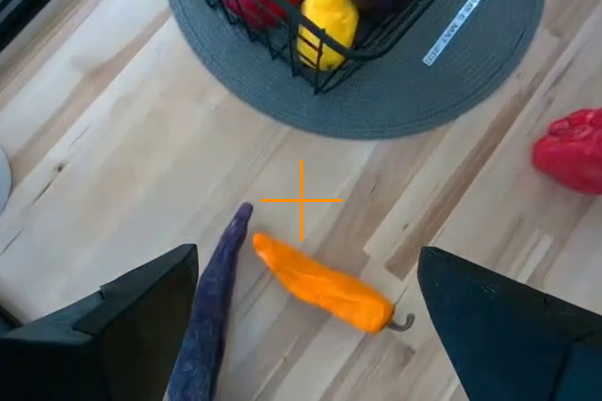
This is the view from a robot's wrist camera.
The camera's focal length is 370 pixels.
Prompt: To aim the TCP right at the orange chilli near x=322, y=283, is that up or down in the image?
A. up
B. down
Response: B. down

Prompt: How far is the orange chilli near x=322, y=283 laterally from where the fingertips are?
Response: 20 mm right.

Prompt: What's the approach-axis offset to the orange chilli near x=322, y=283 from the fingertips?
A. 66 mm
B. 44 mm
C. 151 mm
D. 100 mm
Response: C. 151 mm

